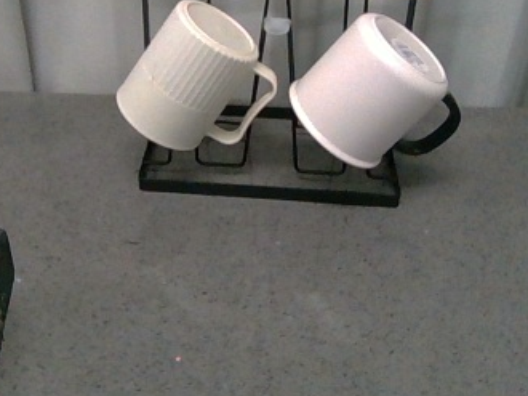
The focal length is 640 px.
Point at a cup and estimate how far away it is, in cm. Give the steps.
Position in the image: (184, 79)
Endpoints: (159, 143), (241, 28)
Size in pixels = √((241 − 159)² + (143 − 28)²) = 141 px
Actual size ≈ 11.3 cm
Distance from the camera = focal length × actual size ÷ size in pixels = 640 × 11.3 ÷ 141 = 51.3 cm
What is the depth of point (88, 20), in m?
0.662
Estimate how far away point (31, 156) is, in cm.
60.3
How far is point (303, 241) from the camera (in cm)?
50.5
